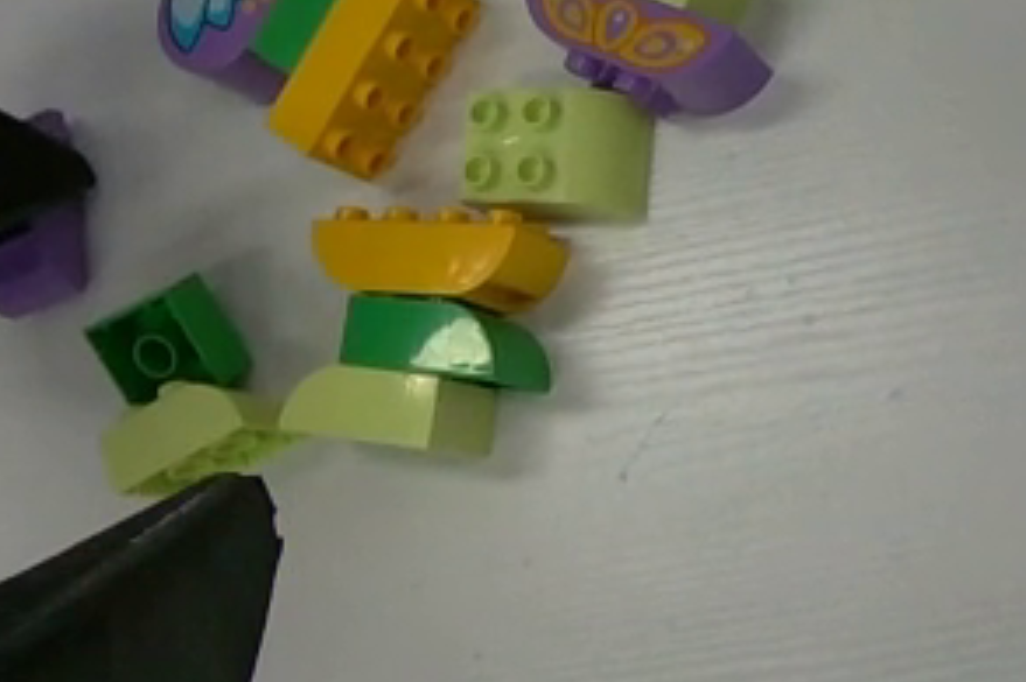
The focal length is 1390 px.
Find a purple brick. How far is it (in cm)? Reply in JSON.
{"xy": [639, 47], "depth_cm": 34.3}
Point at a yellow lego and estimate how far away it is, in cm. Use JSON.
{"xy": [397, 22], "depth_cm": 37.5}
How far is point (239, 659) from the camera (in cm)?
14.1
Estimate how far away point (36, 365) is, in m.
0.440
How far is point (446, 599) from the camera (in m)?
0.372
